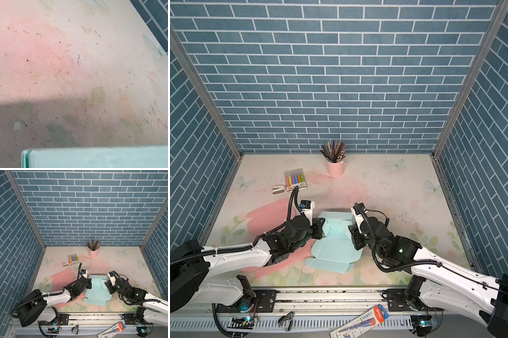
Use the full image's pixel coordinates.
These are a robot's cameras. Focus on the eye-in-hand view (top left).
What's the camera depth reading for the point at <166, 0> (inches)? The point at <166, 0> is at a depth of 29 inches.
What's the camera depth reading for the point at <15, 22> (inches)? The point at <15, 22> is at a depth of 12 inches.
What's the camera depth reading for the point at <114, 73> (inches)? The point at <114, 73> is at a depth of 16 inches.
